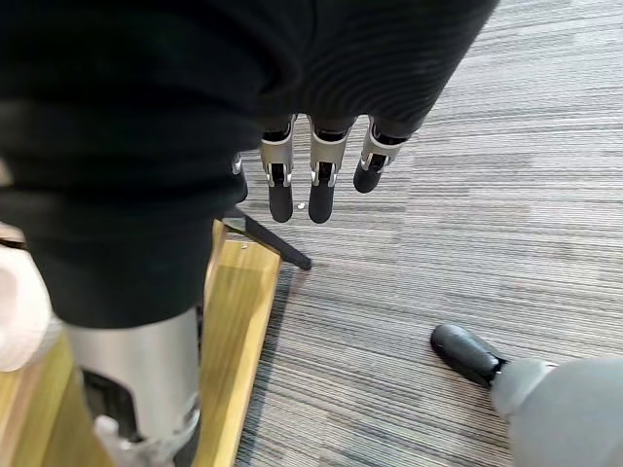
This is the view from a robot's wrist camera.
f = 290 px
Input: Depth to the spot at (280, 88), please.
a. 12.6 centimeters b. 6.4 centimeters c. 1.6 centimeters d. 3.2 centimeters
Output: b.
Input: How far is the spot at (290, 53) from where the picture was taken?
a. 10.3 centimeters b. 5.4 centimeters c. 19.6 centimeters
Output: b.
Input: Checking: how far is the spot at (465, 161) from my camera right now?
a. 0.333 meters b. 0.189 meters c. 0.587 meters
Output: c.
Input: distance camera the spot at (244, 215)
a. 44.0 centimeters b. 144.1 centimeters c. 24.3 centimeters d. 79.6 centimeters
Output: a.
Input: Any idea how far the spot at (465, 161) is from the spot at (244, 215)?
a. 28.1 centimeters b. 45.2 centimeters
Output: b.
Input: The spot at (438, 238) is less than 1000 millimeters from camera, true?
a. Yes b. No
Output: a.
